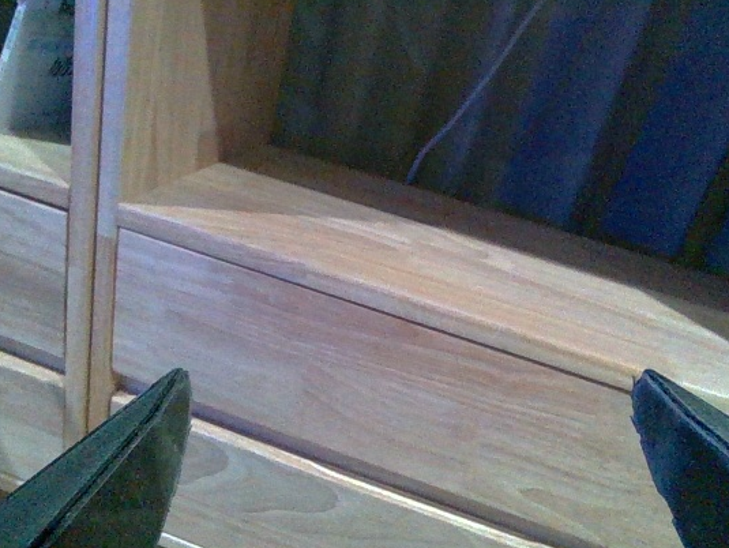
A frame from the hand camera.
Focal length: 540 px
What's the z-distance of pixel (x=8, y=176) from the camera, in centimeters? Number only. 40.5
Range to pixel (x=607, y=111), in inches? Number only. 25.7
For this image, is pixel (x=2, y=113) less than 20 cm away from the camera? No.
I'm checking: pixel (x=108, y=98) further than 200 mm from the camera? Yes.
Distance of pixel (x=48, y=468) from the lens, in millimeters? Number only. 72
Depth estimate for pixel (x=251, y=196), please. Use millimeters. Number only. 468
